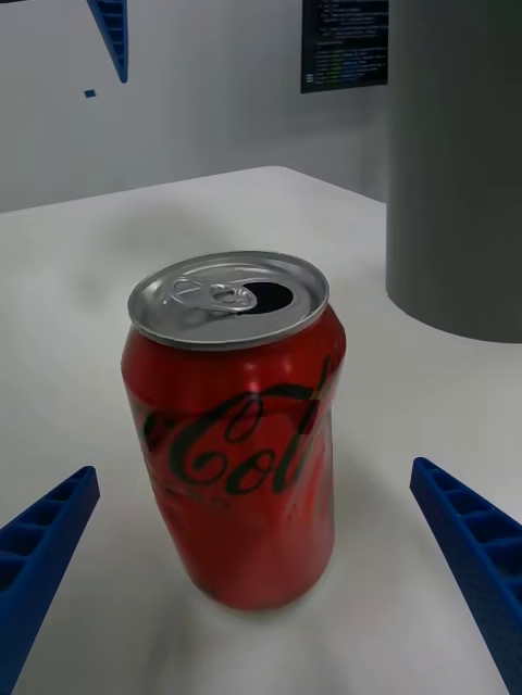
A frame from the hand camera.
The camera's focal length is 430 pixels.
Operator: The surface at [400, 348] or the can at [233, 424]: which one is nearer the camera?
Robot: Pretty sure it's the can at [233, 424].
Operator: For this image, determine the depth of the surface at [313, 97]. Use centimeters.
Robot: 144.6 cm, roughly.
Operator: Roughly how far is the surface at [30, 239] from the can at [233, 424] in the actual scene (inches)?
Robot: Around 21.2 in.
